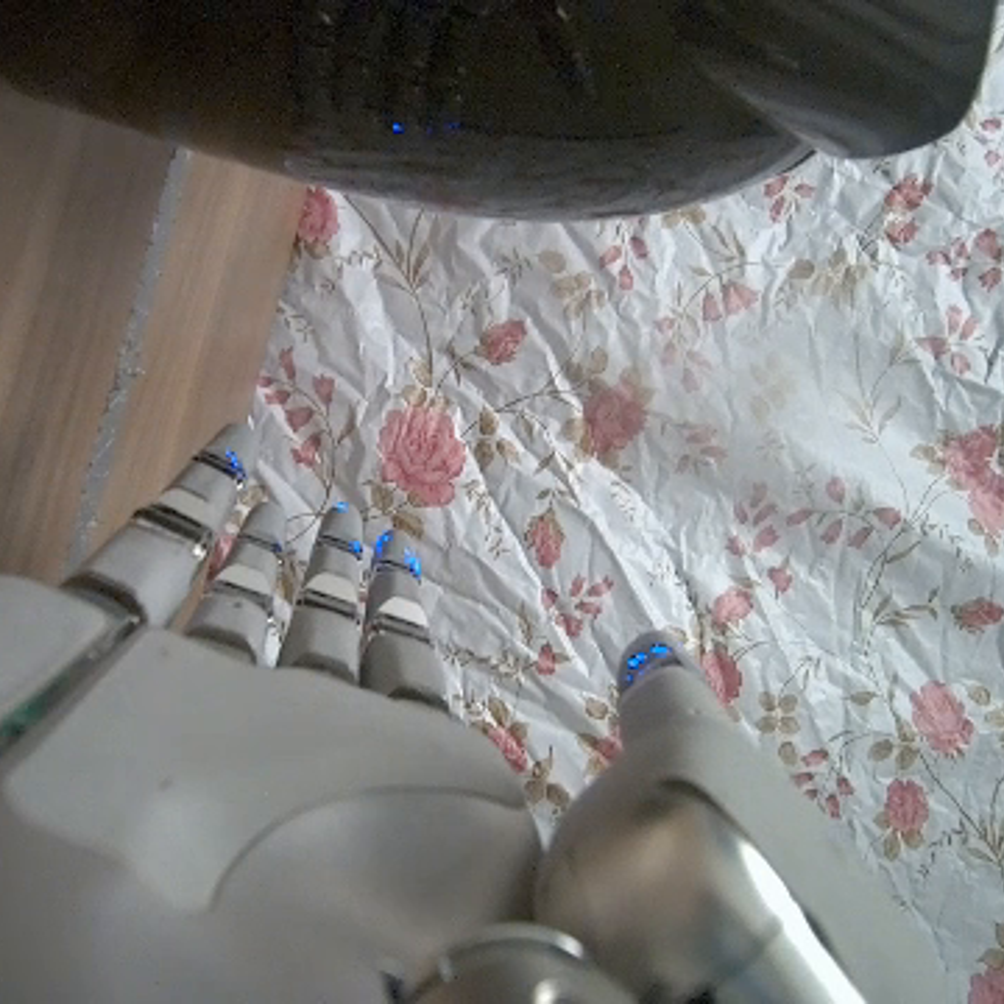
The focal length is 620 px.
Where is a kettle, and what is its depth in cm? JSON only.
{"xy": [486, 82], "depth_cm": 12.4}
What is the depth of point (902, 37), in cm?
10.8
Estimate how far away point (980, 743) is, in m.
0.557
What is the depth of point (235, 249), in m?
0.361
